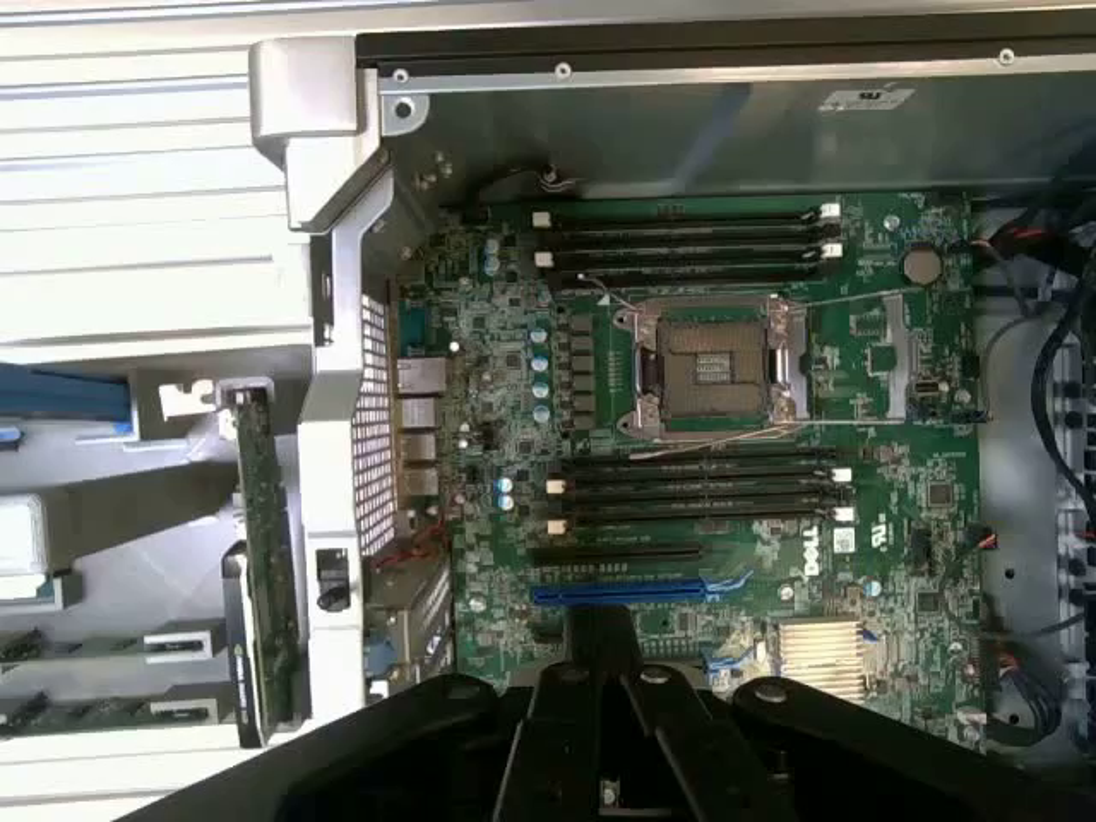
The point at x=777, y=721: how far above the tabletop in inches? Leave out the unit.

10.6

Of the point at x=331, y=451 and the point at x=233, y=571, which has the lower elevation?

point at x=233, y=571

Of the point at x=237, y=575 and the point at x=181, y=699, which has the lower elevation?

point at x=181, y=699

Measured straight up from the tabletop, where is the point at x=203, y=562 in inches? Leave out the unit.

0.0

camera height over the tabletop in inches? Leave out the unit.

14.4

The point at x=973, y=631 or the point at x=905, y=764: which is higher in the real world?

point at x=905, y=764

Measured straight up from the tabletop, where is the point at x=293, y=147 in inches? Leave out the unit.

6.4

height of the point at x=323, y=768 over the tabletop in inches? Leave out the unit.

11.3

